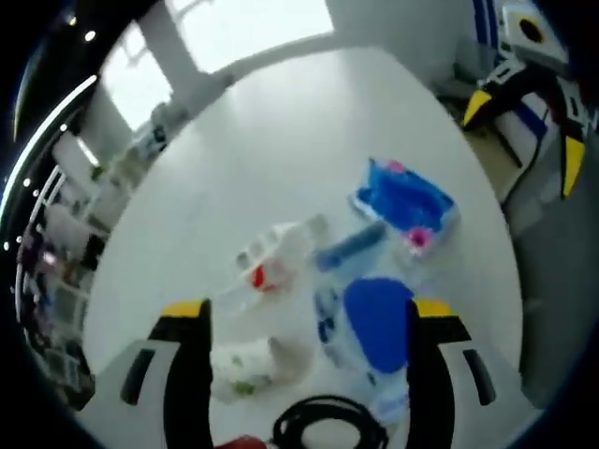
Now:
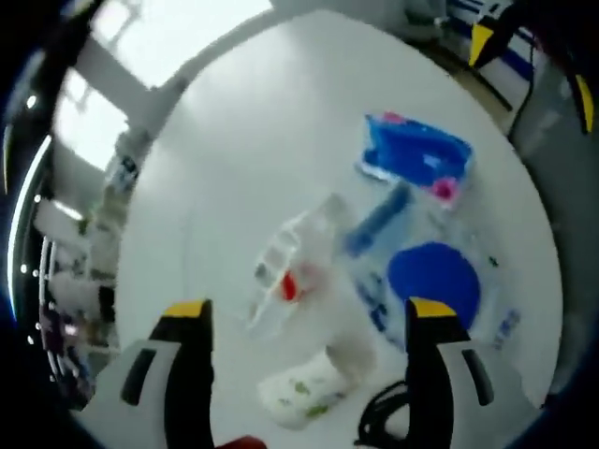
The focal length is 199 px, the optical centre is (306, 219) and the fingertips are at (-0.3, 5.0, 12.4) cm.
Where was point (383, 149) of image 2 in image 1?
[377, 190]
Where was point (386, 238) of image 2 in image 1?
[352, 263]
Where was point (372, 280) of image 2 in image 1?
[330, 295]
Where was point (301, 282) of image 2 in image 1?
[271, 277]
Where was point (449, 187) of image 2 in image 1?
[423, 236]
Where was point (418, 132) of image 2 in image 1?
[411, 182]
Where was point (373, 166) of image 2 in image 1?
[363, 203]
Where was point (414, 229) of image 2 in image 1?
[379, 264]
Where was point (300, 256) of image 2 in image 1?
[274, 256]
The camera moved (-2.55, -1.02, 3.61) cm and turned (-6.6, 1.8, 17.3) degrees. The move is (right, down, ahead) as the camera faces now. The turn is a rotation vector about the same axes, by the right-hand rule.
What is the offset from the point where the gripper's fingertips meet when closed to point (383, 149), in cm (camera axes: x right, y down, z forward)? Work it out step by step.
Same point in image 1: (377, 190)
Lens distortion: too large to triangulate
Depth ≈ 21.3 cm
Right of the camera ≈ 9.0 cm
Down from the camera ≈ -8.3 cm
Offset = (right, down, depth) − fingertips = (9.0, -8.3, 21.3) − (-0.3, 5.0, 12.4) = (9.3, -13.3, 8.9) cm
Is that point where the fingertips would close? no
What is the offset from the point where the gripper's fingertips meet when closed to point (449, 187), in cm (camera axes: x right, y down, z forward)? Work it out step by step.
Same point in image 1: (423, 236)
Lens distortion: too large to triangulate
Depth ≈ 17.1 cm
Right of the camera ≈ 15.3 cm
Down from the camera ≈ -3.4 cm
Offset = (right, down, depth) − fingertips = (15.3, -3.4, 17.1) − (-0.3, 5.0, 12.4) = (15.6, -8.4, 4.7) cm
Is that point where the fingertips would close? no
